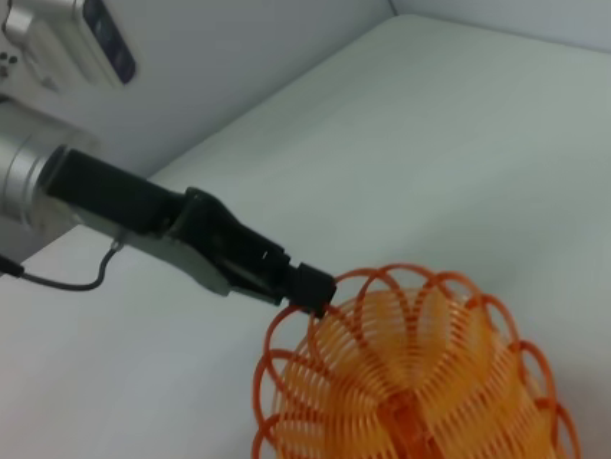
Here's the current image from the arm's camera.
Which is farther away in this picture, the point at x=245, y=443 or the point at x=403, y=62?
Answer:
point at x=403, y=62
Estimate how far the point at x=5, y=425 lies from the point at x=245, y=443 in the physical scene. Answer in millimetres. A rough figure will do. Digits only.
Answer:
216
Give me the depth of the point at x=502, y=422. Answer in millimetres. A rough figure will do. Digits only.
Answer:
385
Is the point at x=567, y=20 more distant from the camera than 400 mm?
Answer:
Yep
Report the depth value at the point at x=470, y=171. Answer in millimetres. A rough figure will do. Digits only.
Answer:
587
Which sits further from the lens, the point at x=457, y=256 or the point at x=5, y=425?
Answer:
point at x=5, y=425
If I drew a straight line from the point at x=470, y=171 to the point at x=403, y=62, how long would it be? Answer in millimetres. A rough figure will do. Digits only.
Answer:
228
